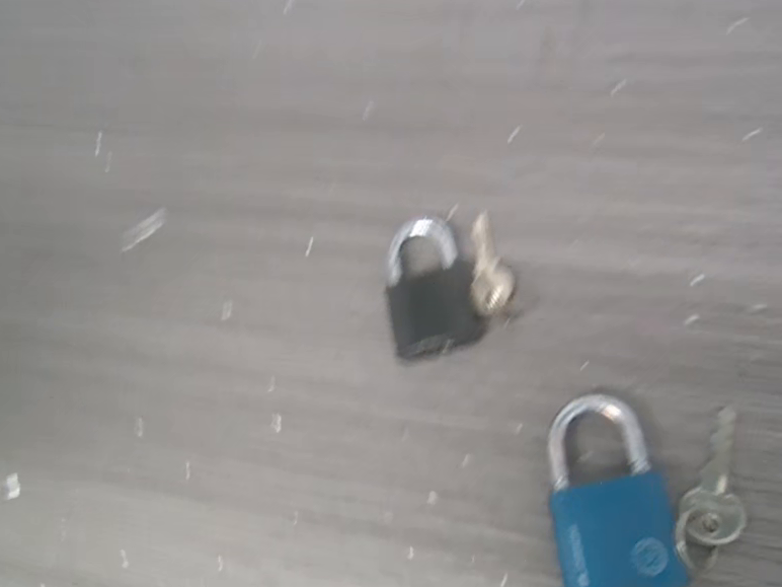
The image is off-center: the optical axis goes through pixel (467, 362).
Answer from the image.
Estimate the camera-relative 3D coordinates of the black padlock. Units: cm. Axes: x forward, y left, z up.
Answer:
(25.3, 0.1, 2.7)
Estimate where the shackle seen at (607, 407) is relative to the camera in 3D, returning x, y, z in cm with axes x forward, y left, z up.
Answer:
(23.1, -6.0, -0.8)
